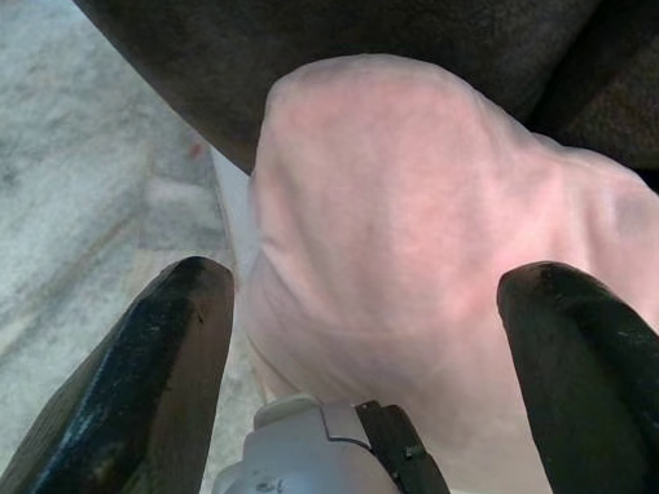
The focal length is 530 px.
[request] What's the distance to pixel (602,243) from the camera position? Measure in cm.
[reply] about 18.6 cm
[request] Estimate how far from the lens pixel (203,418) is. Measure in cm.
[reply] about 8.1 cm
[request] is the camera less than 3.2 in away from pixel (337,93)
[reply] no
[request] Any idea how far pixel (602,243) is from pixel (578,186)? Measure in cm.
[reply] about 2.3 cm
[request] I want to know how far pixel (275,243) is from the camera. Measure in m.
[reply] about 0.213 m
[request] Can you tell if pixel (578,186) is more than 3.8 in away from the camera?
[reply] yes
